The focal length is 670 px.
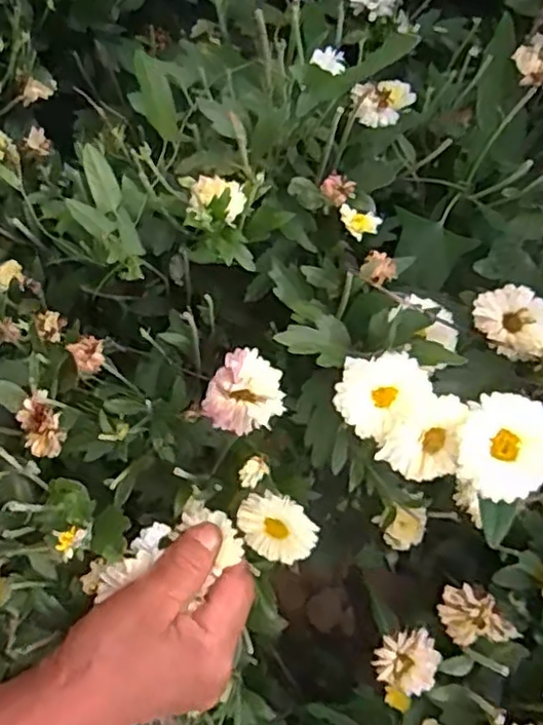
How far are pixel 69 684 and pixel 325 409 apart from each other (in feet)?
0.613

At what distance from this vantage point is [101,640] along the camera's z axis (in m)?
0.298

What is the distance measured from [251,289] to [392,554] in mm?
178

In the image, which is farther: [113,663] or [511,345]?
[511,345]

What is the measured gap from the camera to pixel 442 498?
40.9cm

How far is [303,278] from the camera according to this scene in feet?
1.238

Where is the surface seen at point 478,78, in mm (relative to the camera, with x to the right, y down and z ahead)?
(119, -166, 393)

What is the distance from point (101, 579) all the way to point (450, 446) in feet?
0.590

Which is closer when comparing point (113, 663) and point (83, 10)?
point (113, 663)

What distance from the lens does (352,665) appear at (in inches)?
28.85

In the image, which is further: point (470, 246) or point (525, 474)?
point (470, 246)

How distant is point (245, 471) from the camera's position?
33.3cm

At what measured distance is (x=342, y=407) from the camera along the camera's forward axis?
1.047ft

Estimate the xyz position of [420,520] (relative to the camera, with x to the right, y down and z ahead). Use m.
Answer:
(0.085, 0.090, 0.419)

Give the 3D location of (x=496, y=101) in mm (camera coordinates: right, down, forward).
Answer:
(130, -154, 398)

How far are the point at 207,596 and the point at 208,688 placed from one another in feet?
0.123

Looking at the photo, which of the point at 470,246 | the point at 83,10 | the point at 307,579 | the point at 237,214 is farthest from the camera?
the point at 307,579

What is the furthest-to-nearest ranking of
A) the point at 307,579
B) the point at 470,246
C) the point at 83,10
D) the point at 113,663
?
the point at 307,579 → the point at 83,10 → the point at 470,246 → the point at 113,663

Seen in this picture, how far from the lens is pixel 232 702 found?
41.3 centimetres

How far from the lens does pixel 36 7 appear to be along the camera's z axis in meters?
0.429

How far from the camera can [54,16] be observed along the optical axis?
17.57 inches

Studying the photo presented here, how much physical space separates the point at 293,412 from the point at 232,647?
0.129 m

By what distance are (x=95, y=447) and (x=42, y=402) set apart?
1.83 inches
